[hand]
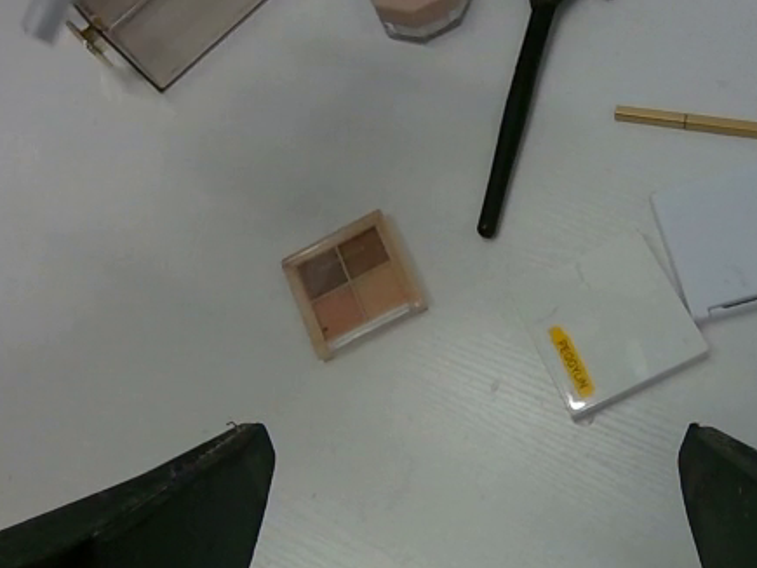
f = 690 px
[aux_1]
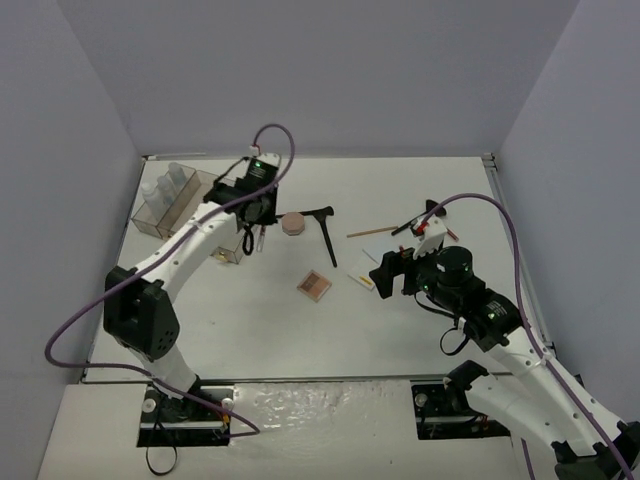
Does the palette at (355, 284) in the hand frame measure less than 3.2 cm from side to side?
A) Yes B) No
B) No
